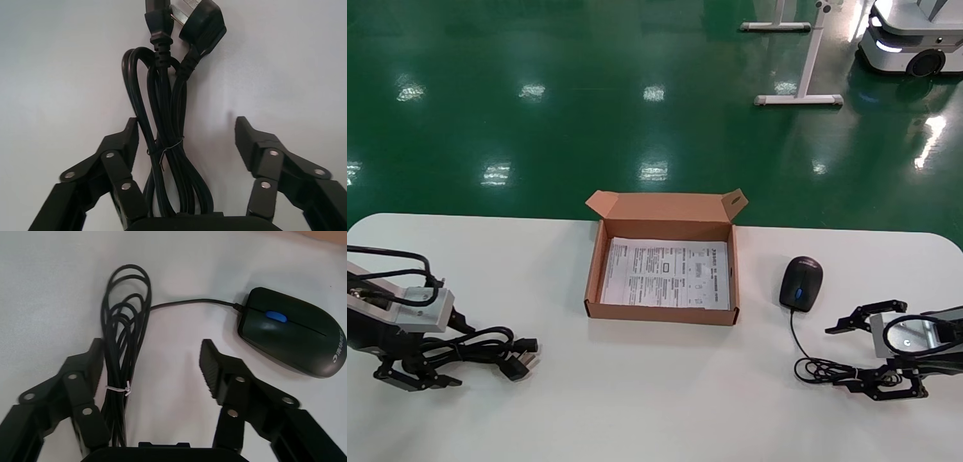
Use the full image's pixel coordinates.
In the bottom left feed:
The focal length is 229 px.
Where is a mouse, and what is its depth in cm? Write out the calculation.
Location: (293, 330)
Edge pixels: (275, 359), (304, 301)
Apparent size = sqrt((304 - 275)^2 + (359 - 301)^2) = 65 px
Real size ≈ 5.7 cm
Distance = focal length * real size / apparent size = 229 * 5.7 / 65 = 20.1 cm
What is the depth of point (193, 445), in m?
0.19
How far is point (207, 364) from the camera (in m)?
0.15
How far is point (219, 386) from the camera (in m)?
0.13
